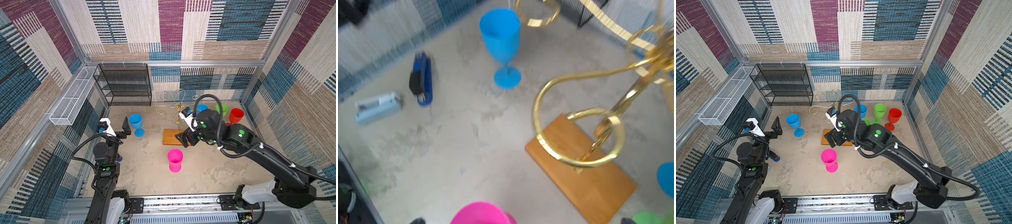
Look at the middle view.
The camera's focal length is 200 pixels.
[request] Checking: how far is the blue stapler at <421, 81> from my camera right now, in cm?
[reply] 49.2
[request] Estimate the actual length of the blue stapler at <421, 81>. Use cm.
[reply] 14.2
